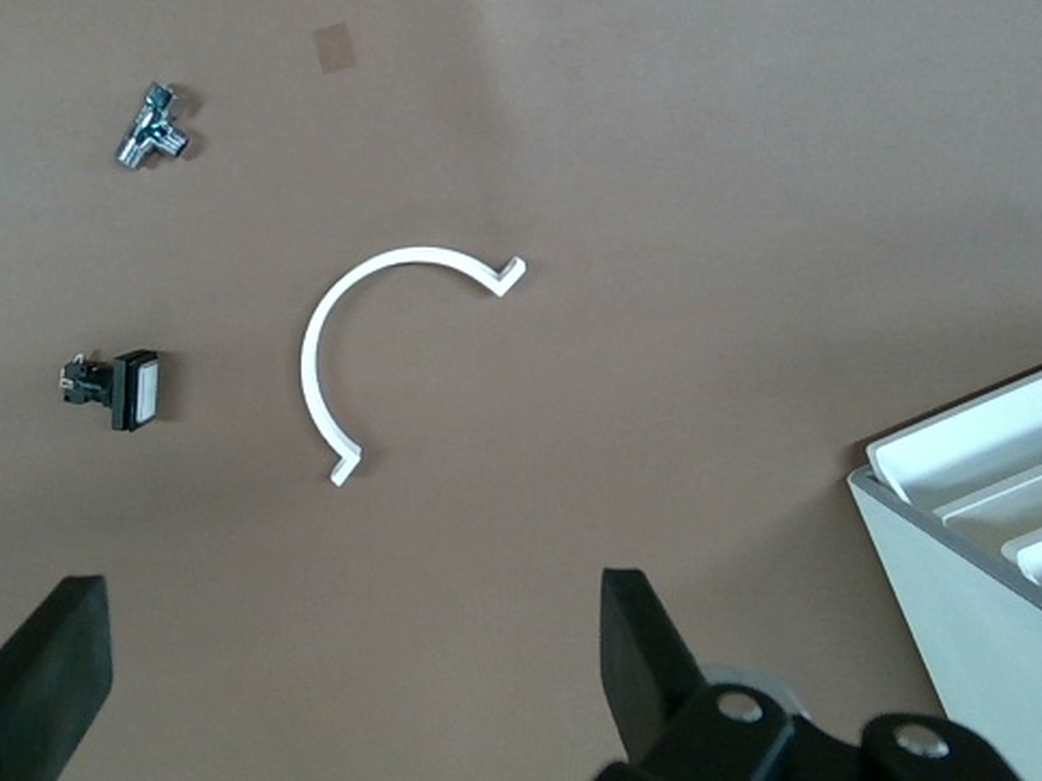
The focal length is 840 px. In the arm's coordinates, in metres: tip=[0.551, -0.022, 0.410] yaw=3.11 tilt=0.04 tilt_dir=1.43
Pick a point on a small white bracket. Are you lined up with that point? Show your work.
Small white bracket: pixel (412, 254)
Where the gripper would land: (399, 287)
Gap right in the image ≈ 0.008 m
Gap up in the image ≈ 0.023 m
Image right, in the arm's axes = (cos(yaw), sin(yaw)) = (cos(3.11), sin(3.11)) = (-1.000, 0.032)
Image up, in the arm's axes = (-sin(yaw), cos(yaw)) = (-0.032, -1.000)
Move = gap right × image right + gap up × image up = 0.008 × (-1.000, 0.032) + 0.023 × (-0.032, -1.000) = (-0.009, -0.023) m
Goal = tip + move = (0.551, -0.022) + (-0.009, -0.023) = (0.542, -0.045) m
Length of the move = √((-0.009)² + (-0.023)²) = 0.025 m
Lined up (within 0.02 m)? 0.025 ≥ 0.02, so no
